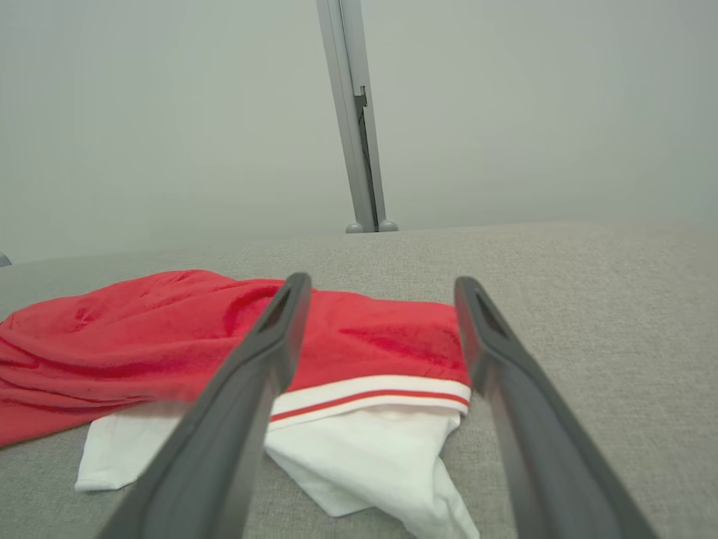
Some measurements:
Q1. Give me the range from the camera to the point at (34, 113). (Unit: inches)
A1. Around 29.5 in.

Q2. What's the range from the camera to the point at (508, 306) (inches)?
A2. Around 11.5 in.

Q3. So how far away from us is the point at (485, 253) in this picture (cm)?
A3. Around 37.3 cm.

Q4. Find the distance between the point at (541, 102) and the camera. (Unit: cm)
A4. Around 57.9 cm.

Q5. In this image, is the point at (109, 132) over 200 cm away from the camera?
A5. Nope.

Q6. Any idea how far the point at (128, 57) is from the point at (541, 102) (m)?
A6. Around 0.726 m.

